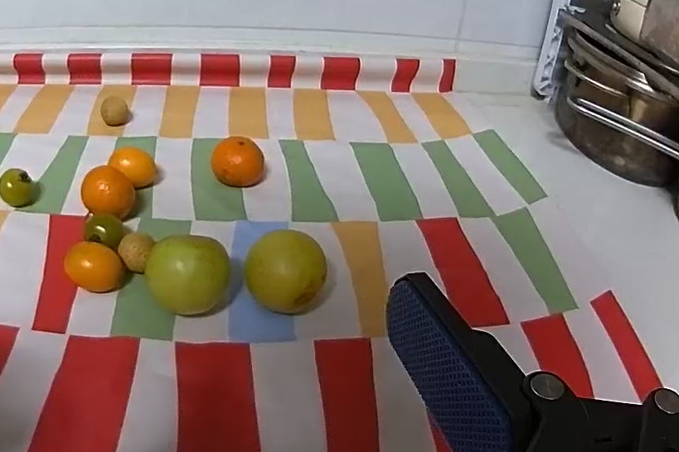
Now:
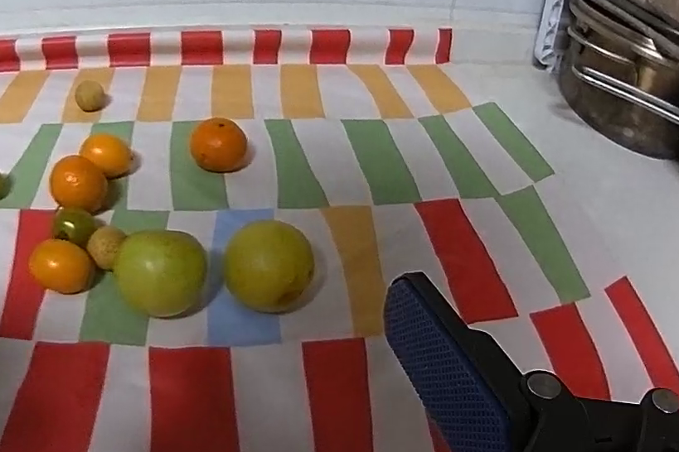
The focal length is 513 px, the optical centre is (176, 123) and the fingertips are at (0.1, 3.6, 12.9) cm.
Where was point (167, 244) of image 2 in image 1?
[197, 248]
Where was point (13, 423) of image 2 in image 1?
[48, 409]
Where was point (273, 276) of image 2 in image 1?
[292, 279]
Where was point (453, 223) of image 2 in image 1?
[452, 239]
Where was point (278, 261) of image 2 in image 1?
[296, 266]
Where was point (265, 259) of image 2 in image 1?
[285, 264]
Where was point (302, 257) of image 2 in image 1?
[317, 264]
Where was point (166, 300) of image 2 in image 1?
[194, 299]
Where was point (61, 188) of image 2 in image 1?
[93, 195]
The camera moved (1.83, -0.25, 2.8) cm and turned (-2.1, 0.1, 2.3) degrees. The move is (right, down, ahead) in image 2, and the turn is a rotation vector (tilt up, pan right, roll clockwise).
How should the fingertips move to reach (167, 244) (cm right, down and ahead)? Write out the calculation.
Match in image 1: (197, 248)
Lens distortion: small
Without the rotation = (197, 248) rotated by (2.1, -0.1, -2.3) degrees = (201, 227)
Parallax in x = 201 - 167 = 34 px
Pixels from centre = 201 - 176 = 25 px
Depth = (focal length × move right - pixels from centre × move ahead) / parallax = (513 × 1.83 - 25 × 2.8) / 34 = (938.79 - 70) / 34 = 868.79 / 34 = 25.6 cm
Right of the camera ≈ -0.4 cm
Down from the camera ≈ 6.2 cm
Offset = (right, down, depth) - fingertips = (-0.4, 6.2, 25.6) - (0.1, 3.6, 12.9) = (-0.5, 2.6, 12.7) cm
Between the fingers? no
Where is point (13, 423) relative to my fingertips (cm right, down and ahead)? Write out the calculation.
Match in image 1: (48, 409)
Lens distortion: too large to triangulate
Depth by eye ≈ 20.9 cm
Right of the camera ≈ -7.9 cm
Down from the camera ≈ 14.6 cm
Offset = (right, down, depth) - fingertips = (-7.9, 14.6, 20.9) - (0.1, 3.6, 12.9) = (-8.0, 11.0, 8.0) cm
Between the fingers? no
